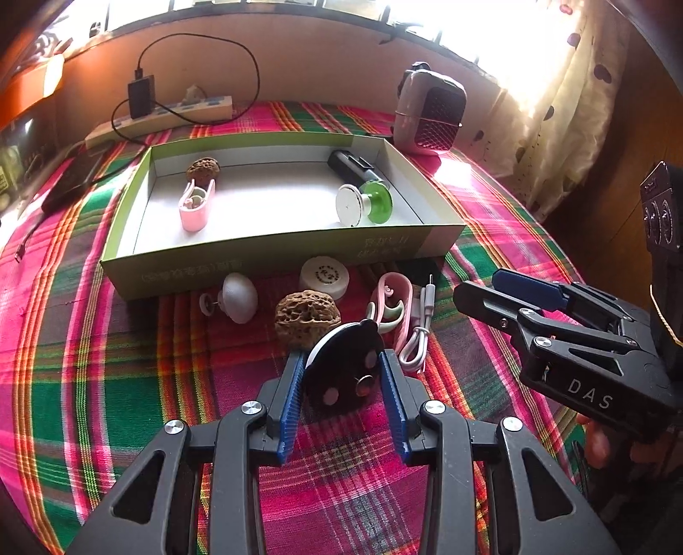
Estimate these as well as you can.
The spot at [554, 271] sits 25.1 cm from the camera.
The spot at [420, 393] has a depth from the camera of 8.6 cm.
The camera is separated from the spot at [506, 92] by 46.7 cm.
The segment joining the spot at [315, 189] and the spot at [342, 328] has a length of 15.4 cm.
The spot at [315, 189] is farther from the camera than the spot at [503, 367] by 6.6 cm.
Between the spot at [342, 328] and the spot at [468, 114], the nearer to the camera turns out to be the spot at [342, 328].
